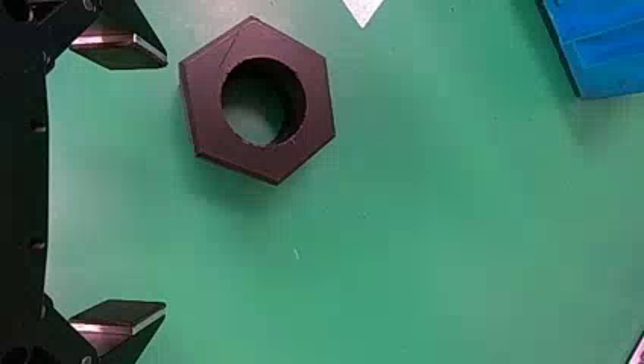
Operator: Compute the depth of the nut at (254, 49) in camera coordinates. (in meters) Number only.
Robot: 0.190
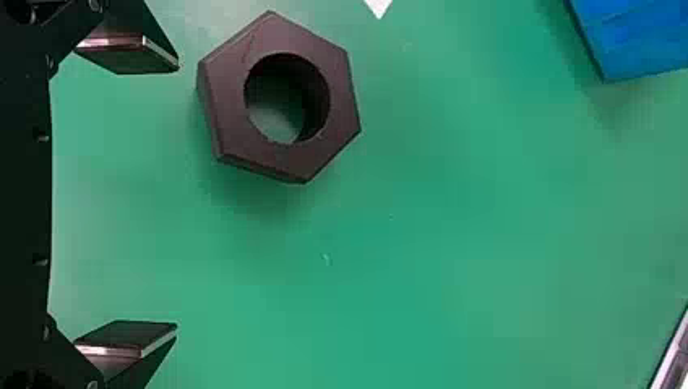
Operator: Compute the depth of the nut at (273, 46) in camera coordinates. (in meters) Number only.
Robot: 0.196
